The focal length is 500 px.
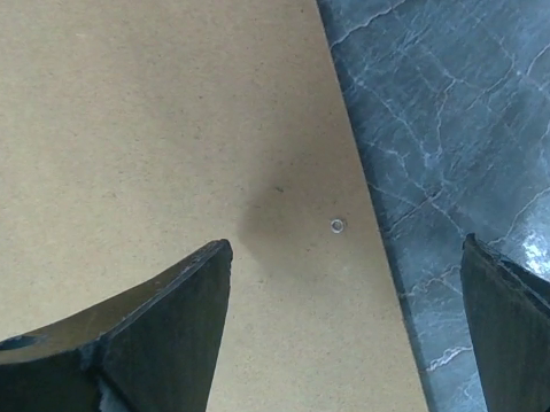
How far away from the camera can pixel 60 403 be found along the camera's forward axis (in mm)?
67

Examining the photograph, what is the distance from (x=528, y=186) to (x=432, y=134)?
0.033 metres

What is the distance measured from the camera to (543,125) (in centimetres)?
13.2

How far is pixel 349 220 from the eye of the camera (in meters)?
0.157

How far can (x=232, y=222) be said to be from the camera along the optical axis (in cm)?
16.9

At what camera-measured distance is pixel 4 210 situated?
7.63 inches

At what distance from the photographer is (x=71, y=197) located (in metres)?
0.184

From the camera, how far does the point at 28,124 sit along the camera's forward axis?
0.180 metres

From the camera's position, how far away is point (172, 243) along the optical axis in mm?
178

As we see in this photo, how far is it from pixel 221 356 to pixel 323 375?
0.038 meters

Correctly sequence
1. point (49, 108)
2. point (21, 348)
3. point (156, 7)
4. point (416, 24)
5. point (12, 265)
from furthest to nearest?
point (12, 265), point (49, 108), point (156, 7), point (416, 24), point (21, 348)

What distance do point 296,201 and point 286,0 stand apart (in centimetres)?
6.1

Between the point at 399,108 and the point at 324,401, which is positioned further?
the point at 324,401

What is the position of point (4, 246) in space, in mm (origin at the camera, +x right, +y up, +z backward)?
(-98, -15, -199)

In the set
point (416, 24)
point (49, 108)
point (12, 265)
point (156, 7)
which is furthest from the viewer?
point (12, 265)

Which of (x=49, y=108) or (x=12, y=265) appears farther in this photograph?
(x=12, y=265)

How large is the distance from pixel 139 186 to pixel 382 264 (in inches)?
3.36

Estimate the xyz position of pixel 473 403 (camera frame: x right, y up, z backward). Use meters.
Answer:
(0.068, -0.068, -0.163)

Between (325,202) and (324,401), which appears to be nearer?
(325,202)

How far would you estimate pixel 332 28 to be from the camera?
142 mm

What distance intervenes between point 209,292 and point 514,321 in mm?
73

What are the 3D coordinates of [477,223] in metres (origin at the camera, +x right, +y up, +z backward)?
(0.062, -0.005, -0.145)

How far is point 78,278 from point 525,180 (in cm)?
15.8
